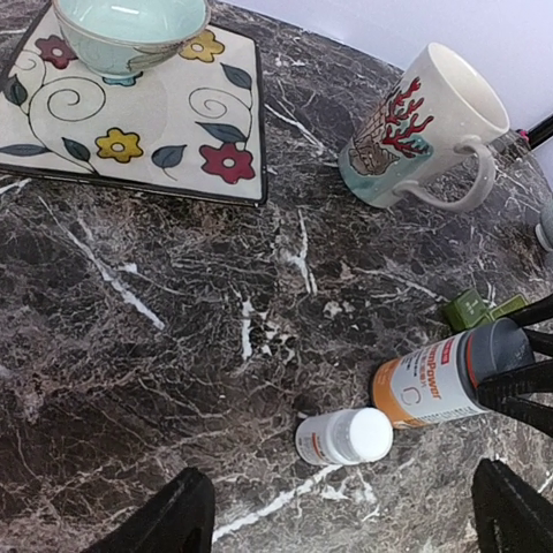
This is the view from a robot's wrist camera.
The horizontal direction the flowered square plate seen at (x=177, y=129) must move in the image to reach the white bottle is right.
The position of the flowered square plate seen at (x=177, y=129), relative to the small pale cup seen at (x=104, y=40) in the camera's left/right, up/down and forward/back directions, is 2.5 centimetres right, 3.5 centimetres down and 8.0 centimetres forward.
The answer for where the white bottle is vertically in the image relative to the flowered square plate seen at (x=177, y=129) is down.
